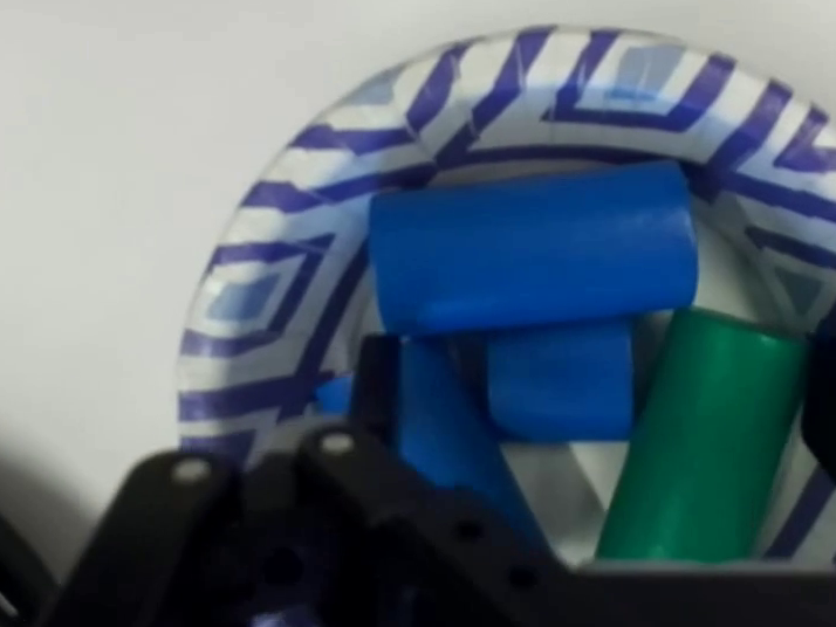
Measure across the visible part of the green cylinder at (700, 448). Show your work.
Physical size ≈ 2.7 cm
Endpoints: (634, 427), (776, 472)
Size in the image = √((776 − 634)² + (472 − 427)²) = 149 px
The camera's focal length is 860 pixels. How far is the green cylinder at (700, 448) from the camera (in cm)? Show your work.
Depth = focal length × physical size / size in the image = 860 × 2.7 / 149 = 15.6 cm
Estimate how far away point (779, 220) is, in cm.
15.3
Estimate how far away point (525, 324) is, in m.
0.16
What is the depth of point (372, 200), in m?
0.16
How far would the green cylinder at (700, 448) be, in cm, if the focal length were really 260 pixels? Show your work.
Depth = focal length × physical size / size in the image = 260 × 2.7 / 149 = 4.7 cm
